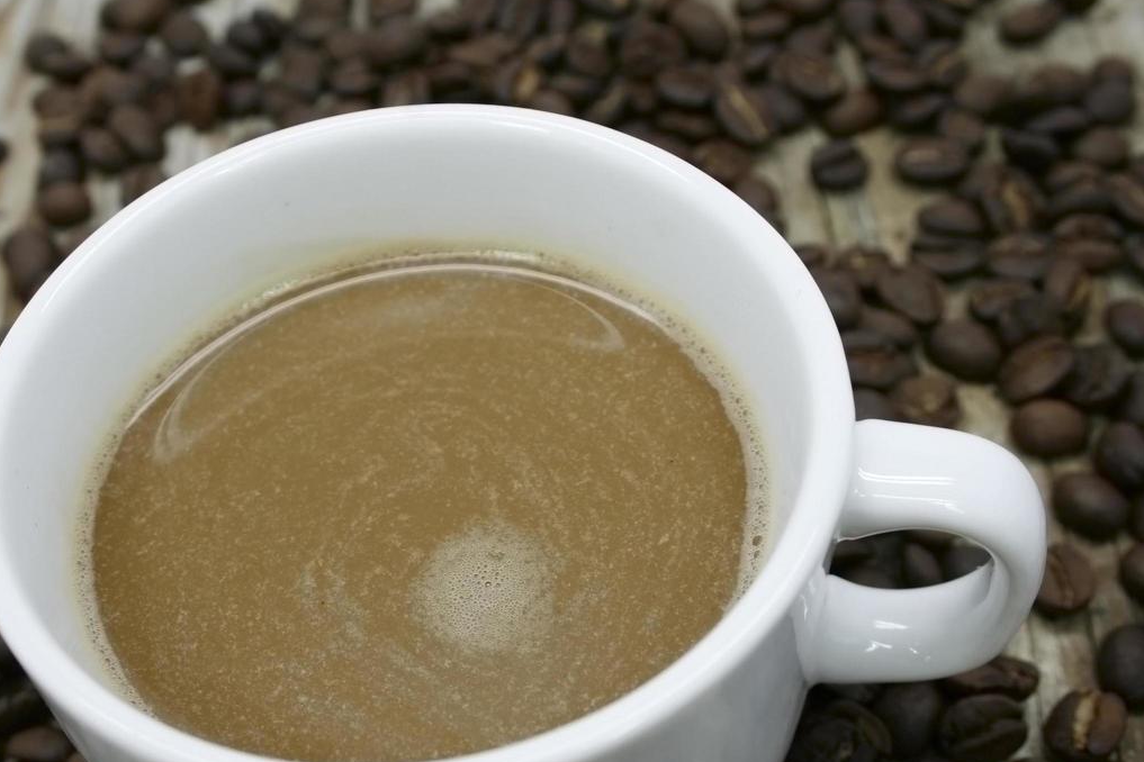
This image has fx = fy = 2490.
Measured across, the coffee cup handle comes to 1.1 inches.
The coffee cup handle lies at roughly 10.4 inches from the camera.
